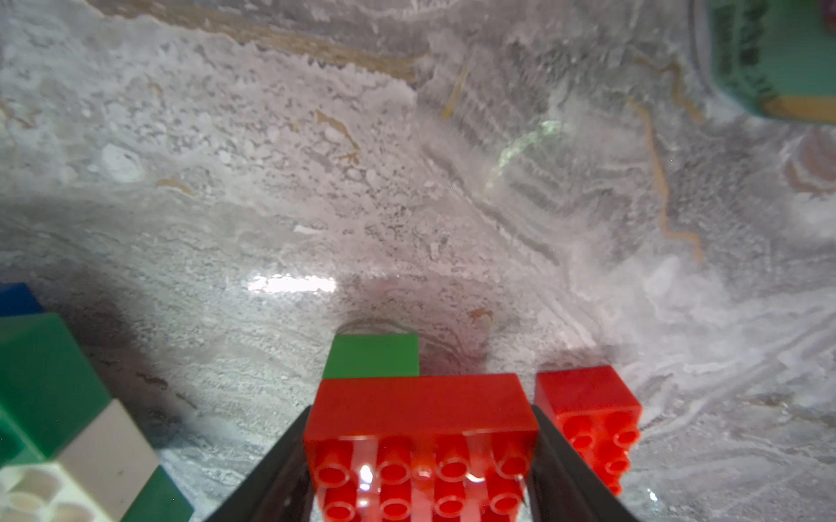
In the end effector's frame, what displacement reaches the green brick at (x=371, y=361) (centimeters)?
left: 1.7 cm, then up: 1.2 cm, then forward: 1.3 cm

